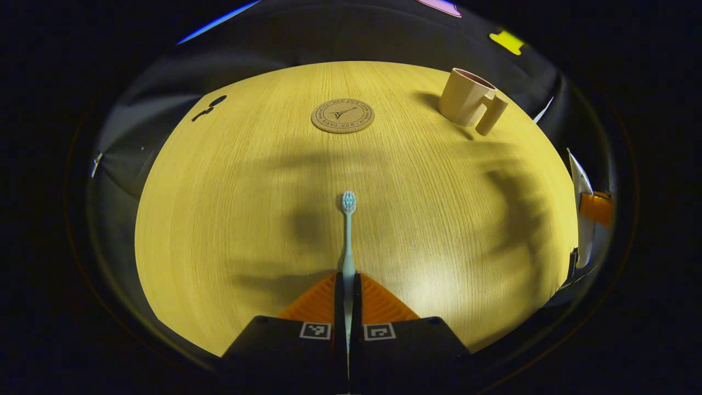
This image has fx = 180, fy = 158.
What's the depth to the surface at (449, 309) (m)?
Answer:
~0.122 metres.
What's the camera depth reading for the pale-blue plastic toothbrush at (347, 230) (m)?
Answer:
~0.153 metres.
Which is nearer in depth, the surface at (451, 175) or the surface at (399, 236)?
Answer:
The surface at (399, 236).
